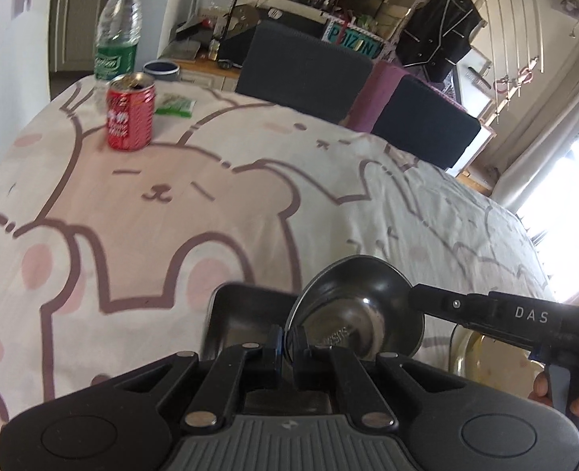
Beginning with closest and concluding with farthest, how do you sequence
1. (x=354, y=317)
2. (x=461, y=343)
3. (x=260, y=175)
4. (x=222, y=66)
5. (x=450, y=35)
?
(x=354, y=317)
(x=461, y=343)
(x=260, y=175)
(x=450, y=35)
(x=222, y=66)

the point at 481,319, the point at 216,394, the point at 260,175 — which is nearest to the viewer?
the point at 216,394

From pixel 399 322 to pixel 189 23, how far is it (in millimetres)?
2373

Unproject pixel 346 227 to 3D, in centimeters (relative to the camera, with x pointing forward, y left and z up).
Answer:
(39.5, -7.6, 1.1)

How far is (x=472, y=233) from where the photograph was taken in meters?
0.542

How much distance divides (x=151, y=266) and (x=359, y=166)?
1.263 feet

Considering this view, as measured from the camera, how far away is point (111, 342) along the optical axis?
0.206 metres

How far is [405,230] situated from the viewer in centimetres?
44.7

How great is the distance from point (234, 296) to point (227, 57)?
6.852 feet

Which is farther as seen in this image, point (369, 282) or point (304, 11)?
point (304, 11)

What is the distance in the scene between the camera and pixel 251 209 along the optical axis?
1.169 ft

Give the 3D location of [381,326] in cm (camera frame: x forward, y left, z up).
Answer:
(20.2, -6.7, -6.5)

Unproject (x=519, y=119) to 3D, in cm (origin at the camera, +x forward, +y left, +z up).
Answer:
(227.8, -240.6, 129.4)

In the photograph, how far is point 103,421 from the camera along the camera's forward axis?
4.9 cm

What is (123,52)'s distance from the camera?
314mm

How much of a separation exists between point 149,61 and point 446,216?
6.794 ft

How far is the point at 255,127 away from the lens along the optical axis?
0.477 metres

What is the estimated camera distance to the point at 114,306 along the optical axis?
22.6cm

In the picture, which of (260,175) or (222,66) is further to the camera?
(222,66)

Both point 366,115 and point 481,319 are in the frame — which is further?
point 366,115

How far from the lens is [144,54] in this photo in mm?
1627

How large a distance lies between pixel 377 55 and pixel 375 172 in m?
1.686

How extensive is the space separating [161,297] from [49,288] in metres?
0.115
